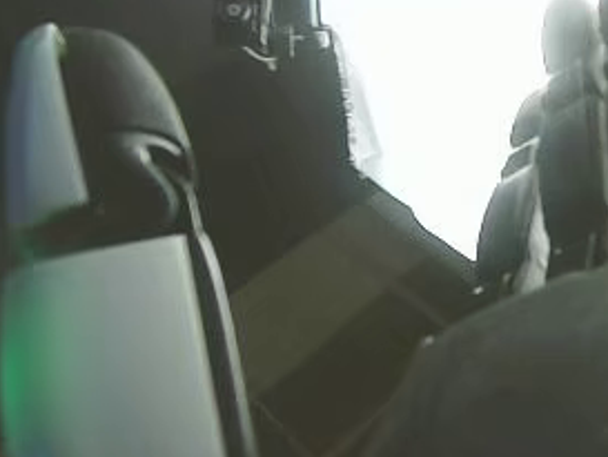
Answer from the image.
Let me check the distance from point (x=488, y=72) to point (x=439, y=130). Give it in inches.
5.0
Depth of point (x=212, y=94) from the viewer in inches?
32.0
Give the 3D distance separating point (x=279, y=41) and point (x=390, y=99). Give it in inches.
5.5
At what distance from the camera does point (x=464, y=96) appear in inches?
21.6
between point (x=439, y=130) and point (x=488, y=72) which is further from camera
point (x=439, y=130)
Which object, point (x=390, y=99) or point (x=181, y=59), has more distance to the camera?
point (x=181, y=59)
Can you tell how far point (x=279, y=41) is from the camera in inches?
22.4
I'd like to know the distance between point (x=181, y=59) and point (x=464, y=96). Give it in inches.
14.0
